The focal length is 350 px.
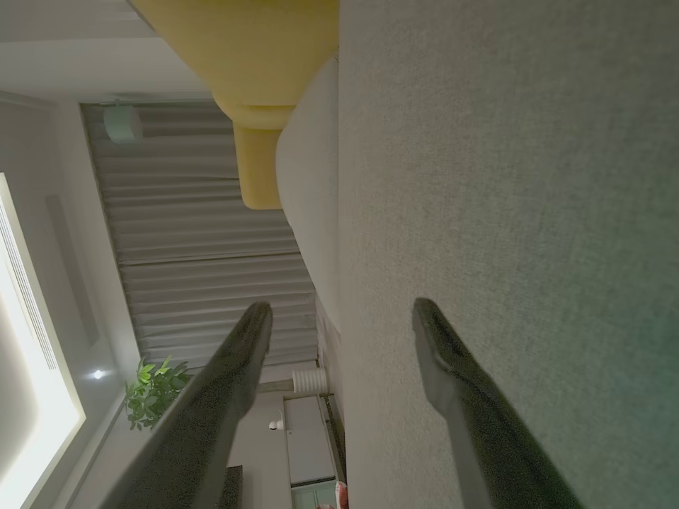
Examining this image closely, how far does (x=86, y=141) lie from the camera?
3314 millimetres

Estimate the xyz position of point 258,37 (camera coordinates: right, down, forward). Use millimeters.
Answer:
(-137, -369, 616)

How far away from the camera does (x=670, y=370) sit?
79mm

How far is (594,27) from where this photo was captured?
93mm

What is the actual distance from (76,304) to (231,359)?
165.47 inches

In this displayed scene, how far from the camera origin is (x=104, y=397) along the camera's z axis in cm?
365.5

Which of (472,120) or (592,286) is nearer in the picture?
(592,286)

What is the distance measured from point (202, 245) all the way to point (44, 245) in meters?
1.37

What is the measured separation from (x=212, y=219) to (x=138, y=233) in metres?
0.78

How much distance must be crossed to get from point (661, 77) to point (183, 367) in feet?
12.81

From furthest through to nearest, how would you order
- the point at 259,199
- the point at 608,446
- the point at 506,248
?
the point at 259,199
the point at 506,248
the point at 608,446

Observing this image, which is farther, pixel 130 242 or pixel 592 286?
pixel 130 242

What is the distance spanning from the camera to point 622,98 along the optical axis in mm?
87

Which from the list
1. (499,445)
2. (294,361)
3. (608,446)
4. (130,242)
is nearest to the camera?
(499,445)

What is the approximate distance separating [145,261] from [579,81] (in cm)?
424.3

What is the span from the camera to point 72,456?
2951 mm

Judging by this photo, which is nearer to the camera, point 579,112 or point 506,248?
point 579,112

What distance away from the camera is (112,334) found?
3836 mm

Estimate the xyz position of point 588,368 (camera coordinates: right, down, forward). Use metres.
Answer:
(0.074, 0.034, 0.100)

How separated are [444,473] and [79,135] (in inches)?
164.40

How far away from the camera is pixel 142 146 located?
3469mm

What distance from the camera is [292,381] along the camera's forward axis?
3.67 m

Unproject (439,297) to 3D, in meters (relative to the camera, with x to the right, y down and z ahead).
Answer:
(0.050, 0.022, 0.174)
